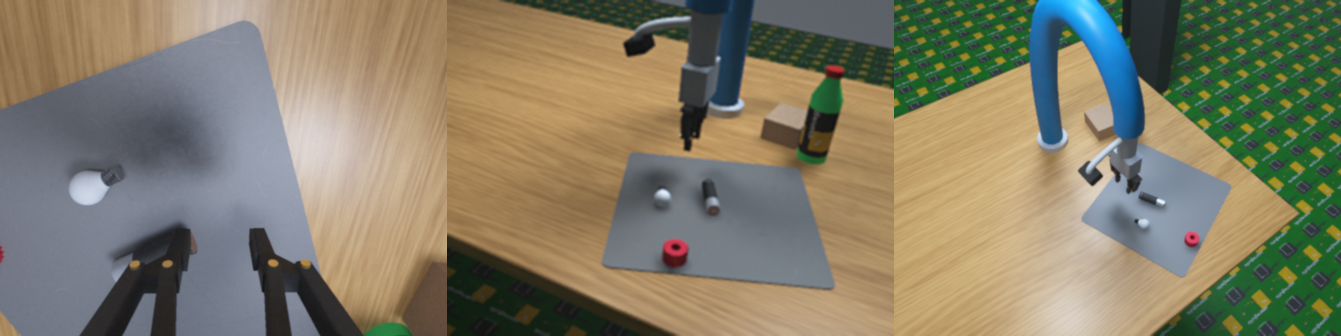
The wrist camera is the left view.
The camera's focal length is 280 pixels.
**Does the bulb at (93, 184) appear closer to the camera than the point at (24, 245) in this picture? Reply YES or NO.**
YES.

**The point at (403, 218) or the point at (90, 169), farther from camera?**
The point at (403, 218).

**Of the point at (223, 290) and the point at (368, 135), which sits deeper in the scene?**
The point at (223, 290).

